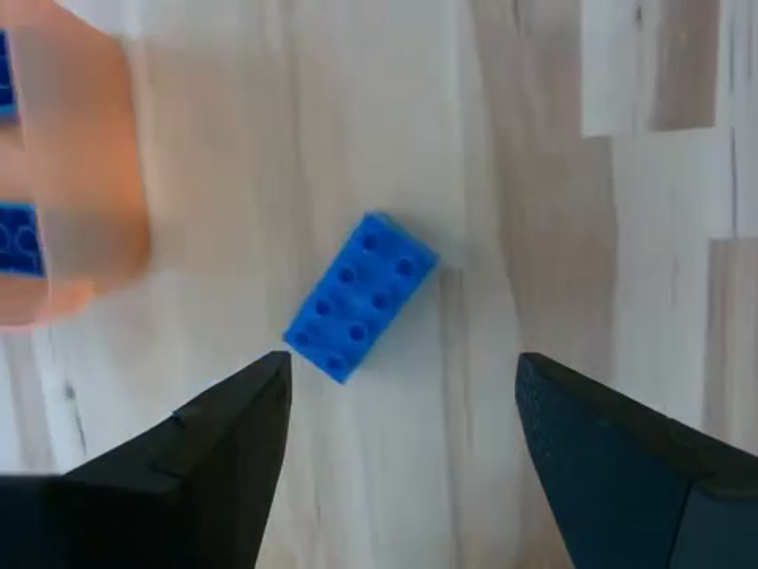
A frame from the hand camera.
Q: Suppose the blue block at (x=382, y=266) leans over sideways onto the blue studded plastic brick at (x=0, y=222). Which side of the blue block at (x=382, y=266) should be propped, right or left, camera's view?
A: left
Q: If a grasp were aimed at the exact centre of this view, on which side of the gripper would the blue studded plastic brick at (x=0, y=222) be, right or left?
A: left
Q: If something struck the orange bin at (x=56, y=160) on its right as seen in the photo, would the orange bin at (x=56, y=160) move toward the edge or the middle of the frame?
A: the edge
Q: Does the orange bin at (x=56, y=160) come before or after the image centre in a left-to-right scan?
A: before
